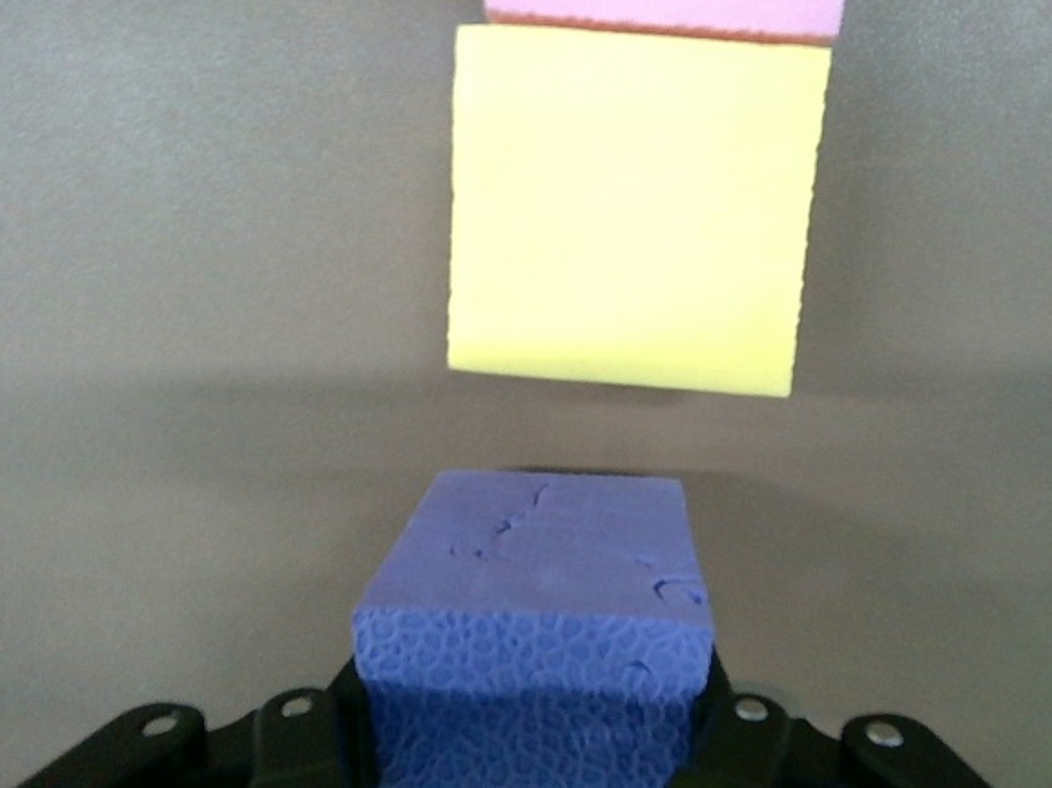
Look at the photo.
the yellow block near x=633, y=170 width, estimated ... 6.3 cm
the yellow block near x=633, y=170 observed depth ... 12.4 cm
